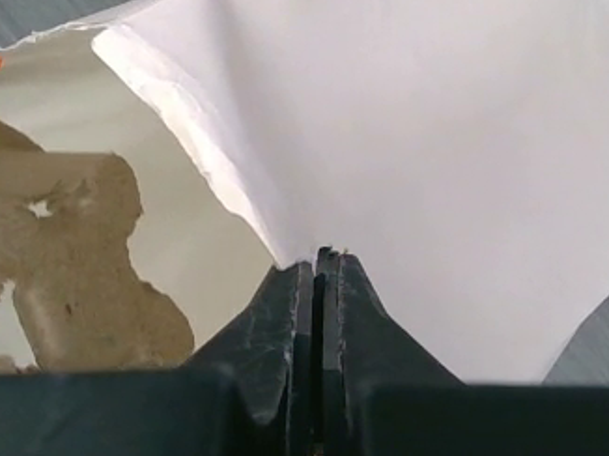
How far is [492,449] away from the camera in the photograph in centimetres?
3.3

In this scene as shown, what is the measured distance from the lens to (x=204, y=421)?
3.6cm

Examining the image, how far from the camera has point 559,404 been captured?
0.113 feet

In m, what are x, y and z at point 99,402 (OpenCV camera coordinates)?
(-0.010, 0.008, 0.035)

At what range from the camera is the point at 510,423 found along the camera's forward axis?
3.4cm

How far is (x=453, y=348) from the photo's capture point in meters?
0.17

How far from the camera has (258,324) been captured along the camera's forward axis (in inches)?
3.97

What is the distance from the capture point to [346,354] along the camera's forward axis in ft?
0.30

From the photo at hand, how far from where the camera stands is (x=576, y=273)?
200mm

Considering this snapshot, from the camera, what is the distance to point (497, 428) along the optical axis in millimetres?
34
